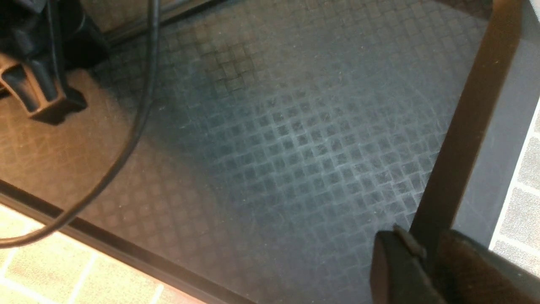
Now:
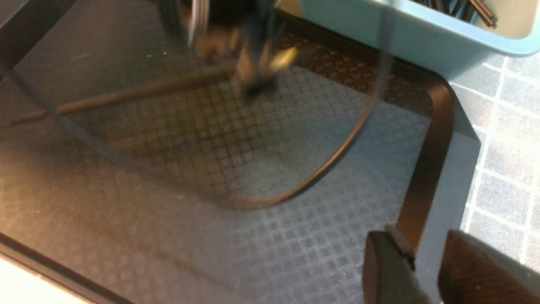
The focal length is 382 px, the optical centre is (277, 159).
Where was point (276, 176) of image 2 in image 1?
[296, 100]
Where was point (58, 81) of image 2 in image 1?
out of view
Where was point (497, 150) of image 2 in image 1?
out of view
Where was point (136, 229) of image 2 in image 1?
[136, 165]
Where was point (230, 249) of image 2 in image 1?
[244, 186]
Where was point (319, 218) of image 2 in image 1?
[346, 149]
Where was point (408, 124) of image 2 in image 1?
[459, 29]
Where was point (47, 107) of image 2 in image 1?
hidden
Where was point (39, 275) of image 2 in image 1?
[32, 217]
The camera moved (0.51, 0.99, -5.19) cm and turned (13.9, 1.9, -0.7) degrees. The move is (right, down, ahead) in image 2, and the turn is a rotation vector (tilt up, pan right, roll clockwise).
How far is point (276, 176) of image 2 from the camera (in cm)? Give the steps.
In image 1: (296, 100)
Lens distortion: small
With the camera's turn undone = (296, 100) rotated by (-13.9, -1.9, 0.7) degrees = (283, 193)
Disparity in y = 193 - 176 = 17 px
Pixels from centre = 193 - 159 = 34 px
Depth = (focal length × move down - pixels from centre × move ahead) / disparity = (382 × 0.99 - 34 × (-5.19)) / 17 = (378.18 - (-176.46)) / 17 = 554.64 / 17 = 32.6 cm
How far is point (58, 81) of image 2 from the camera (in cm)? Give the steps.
In image 1: out of view, so can't triangulate
Depth ≈ 35.0 cm
